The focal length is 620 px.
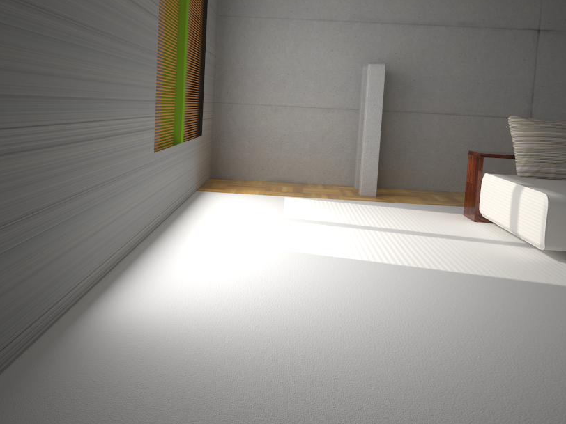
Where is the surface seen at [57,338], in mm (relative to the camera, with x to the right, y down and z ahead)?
(-1026, 572, 2809)

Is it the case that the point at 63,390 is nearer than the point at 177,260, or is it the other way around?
the point at 63,390

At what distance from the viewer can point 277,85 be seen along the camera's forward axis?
863 cm

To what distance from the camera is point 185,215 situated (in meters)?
5.91

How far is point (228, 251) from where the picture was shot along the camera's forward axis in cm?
460

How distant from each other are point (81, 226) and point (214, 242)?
170cm

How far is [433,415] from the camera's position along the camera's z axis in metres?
2.36

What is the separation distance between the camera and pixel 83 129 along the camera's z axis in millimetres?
3172

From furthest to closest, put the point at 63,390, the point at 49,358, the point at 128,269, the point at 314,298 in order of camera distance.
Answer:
1. the point at 128,269
2. the point at 314,298
3. the point at 49,358
4. the point at 63,390

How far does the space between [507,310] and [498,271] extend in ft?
2.99

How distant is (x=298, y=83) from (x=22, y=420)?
278 inches

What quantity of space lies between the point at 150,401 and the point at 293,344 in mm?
823

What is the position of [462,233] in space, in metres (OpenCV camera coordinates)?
(1.67, 0.20, 5.85)

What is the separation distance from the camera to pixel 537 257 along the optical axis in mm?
5061

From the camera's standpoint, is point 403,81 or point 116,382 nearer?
point 116,382

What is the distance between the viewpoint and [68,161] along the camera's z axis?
2.98 m

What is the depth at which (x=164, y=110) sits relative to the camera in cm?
612

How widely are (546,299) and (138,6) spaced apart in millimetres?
3256

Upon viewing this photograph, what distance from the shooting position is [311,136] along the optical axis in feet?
28.7

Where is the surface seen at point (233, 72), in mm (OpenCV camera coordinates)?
(-696, -1976, 8600)

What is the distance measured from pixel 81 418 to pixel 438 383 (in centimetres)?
141

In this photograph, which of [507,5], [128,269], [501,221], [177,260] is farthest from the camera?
[507,5]

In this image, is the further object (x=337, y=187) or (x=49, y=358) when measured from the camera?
(x=337, y=187)
